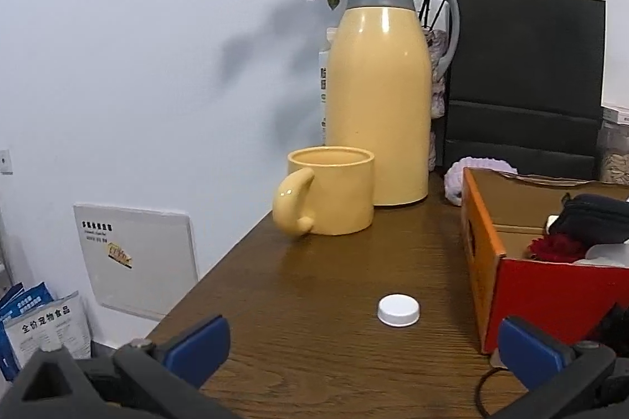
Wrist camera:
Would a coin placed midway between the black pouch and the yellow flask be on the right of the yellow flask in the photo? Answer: yes
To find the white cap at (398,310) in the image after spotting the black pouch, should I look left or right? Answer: left
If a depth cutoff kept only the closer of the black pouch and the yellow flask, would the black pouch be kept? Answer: yes
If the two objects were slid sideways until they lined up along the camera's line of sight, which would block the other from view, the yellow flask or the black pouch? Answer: the black pouch
